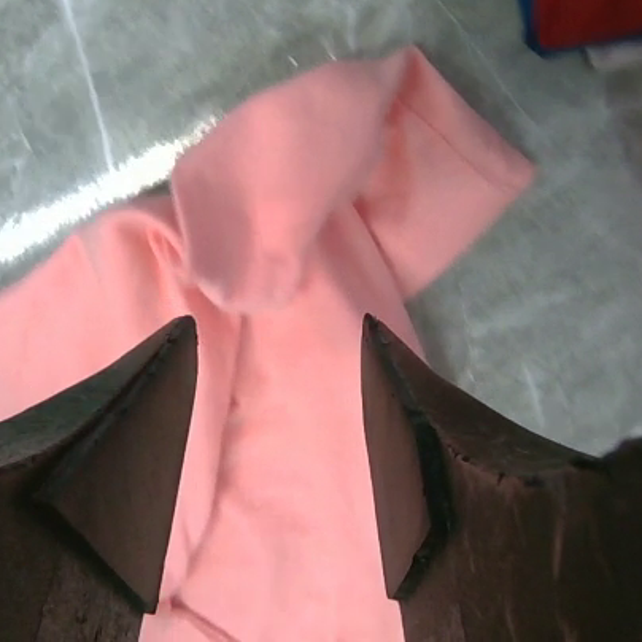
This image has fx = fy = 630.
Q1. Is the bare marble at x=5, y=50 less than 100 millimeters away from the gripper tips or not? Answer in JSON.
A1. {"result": false}

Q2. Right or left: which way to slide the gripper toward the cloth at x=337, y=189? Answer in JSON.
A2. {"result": "right"}

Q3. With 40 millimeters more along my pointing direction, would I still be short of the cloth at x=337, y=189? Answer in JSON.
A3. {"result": true}

